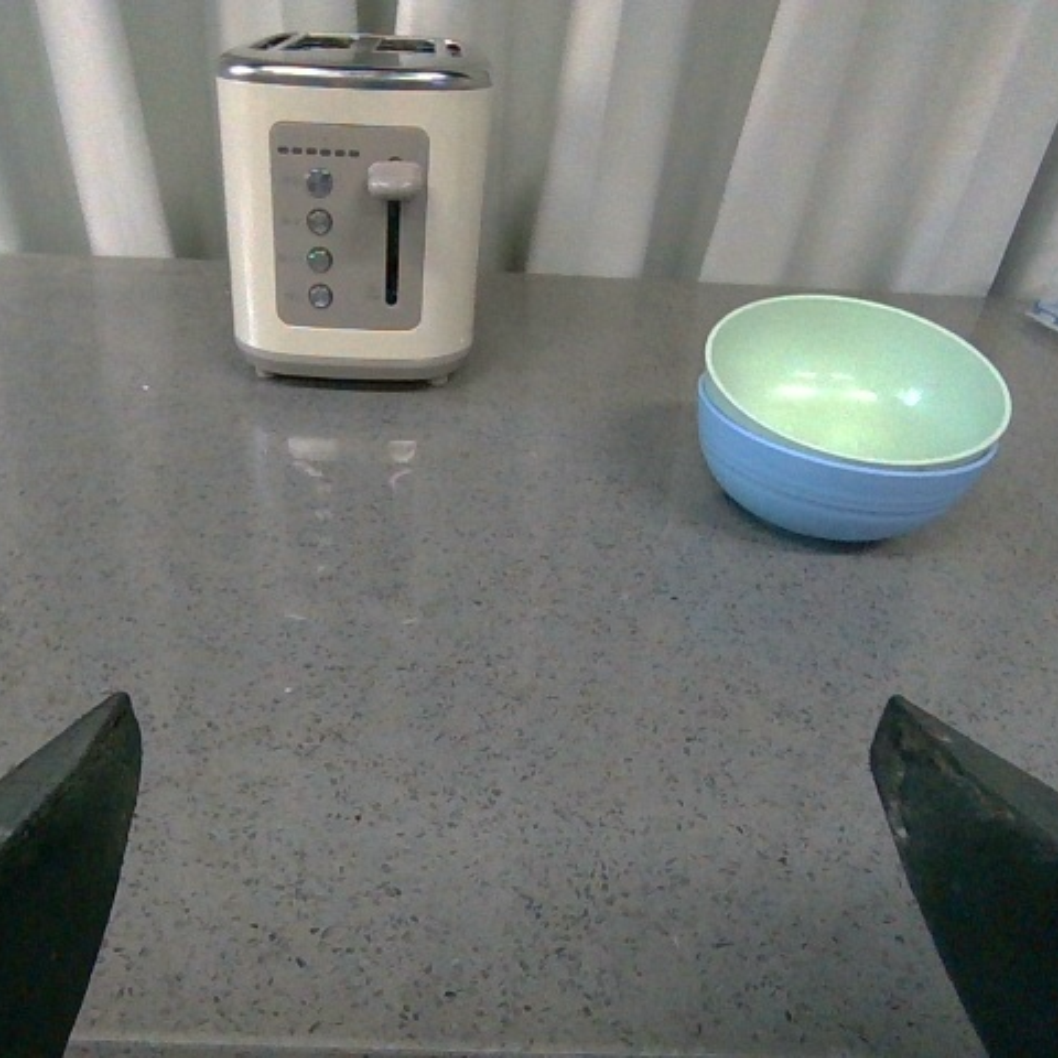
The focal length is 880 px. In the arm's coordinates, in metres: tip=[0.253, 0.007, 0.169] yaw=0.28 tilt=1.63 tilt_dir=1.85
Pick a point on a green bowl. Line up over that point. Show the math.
Green bowl: pixel (854, 380)
Where the gripper would land: below the image
Gap right in the image ≈ 0.223 m
Gap up in the image ≈ 0.364 m
Image right, in the arm's axes = (cos(yaw), sin(yaw)) = (cos(0.28), sin(0.28)) = (0.961, 0.276)
Image up, in the arm's axes = (-sin(yaw), cos(yaw)) = (-0.276, 0.961)
Move = gap right × image right + gap up × image up = 0.223 × (0.961, 0.276) + 0.364 × (-0.276, 0.961) = (0.114, 0.411) m
Target = tip + move = (0.253, 0.007) + (0.114, 0.411) = (0.367, 0.418) m
Distance to move = √(0.114² + 0.411²) = 0.427 m
Lined up before moving (within 0.02 m)? 0.427 ≥ 0.02, so no
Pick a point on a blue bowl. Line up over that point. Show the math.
Blue bowl: pixel (805, 494)
Where the gripper would land: below the image
Gap right in the image ≈ 0.165 m
Gap up in the image ≈ 0.271 m
Image right, in the arm's axes = (cos(yaw), sin(yaw)) = (cos(0.28), sin(0.28)) = (0.961, 0.276)
Image up, in the arm's axes = (-sin(yaw), cos(yaw)) = (-0.276, 0.961)
Move = gap right × image right + gap up × image up = 0.165 × (0.961, 0.276) + 0.271 × (-0.276, 0.961) = (0.084, 0.306) m
Target = tip + move = (0.253, 0.007) + (0.084, 0.306) = (0.337, 0.313) m
Distance to move = √(0.084² + 0.306²) = 0.317 m
Lined up before moving (within 0.02 m)? 0.317 ≥ 0.02, so no
